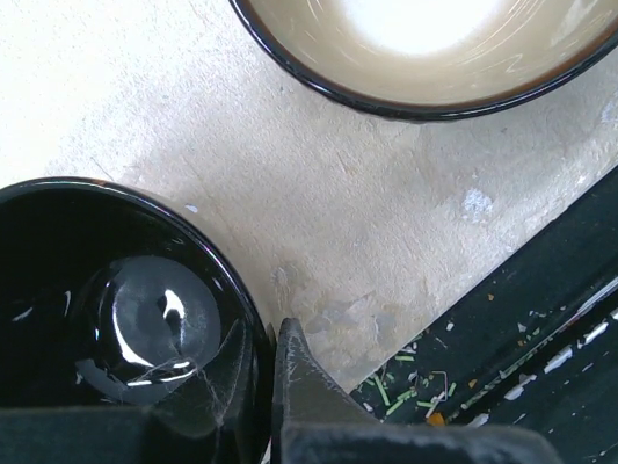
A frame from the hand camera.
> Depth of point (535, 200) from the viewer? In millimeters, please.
Approx. 165 mm.
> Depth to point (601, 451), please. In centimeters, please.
Approx. 17 cm.
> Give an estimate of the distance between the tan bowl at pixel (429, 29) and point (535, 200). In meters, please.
Approx. 0.07 m.
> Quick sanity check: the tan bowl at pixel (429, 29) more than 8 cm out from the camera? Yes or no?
Yes.
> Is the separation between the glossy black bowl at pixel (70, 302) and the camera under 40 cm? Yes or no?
Yes.
